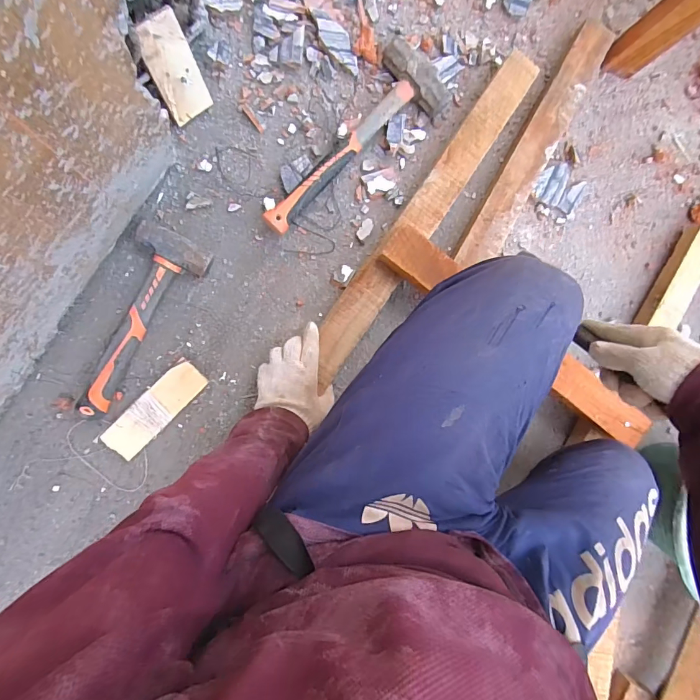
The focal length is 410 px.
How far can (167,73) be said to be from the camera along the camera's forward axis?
52.9 centimetres

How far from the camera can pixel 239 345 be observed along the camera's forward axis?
2.043 ft

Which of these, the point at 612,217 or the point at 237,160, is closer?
the point at 237,160

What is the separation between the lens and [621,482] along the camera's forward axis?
0.523 meters

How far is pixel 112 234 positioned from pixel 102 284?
10.0 cm

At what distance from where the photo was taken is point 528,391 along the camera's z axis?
373 mm

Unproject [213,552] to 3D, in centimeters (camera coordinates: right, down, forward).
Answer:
(-10.8, 16.0, 32.3)

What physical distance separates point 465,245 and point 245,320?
35.7 cm

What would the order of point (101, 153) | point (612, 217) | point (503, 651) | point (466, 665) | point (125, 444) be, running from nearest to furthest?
point (466, 665) → point (503, 651) → point (101, 153) → point (125, 444) → point (612, 217)

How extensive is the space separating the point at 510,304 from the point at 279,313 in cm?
36.2

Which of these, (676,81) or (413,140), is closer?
(413,140)

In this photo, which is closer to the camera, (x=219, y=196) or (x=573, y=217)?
(x=219, y=196)

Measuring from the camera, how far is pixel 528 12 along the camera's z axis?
0.675m

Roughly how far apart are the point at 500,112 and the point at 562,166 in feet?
0.491

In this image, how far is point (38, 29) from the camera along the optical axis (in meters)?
0.273

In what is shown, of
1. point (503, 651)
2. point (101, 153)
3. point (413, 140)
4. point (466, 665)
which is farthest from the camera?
point (413, 140)

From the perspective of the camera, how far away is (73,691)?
0.496 feet

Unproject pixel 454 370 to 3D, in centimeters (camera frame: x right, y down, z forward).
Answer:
(9.1, 1.8, 35.9)

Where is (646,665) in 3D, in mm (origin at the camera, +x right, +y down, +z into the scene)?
(525, 559, 727)

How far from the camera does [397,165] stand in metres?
0.649

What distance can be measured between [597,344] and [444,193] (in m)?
0.309

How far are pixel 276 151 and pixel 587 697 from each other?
0.687 m

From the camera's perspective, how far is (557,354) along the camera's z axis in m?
0.385
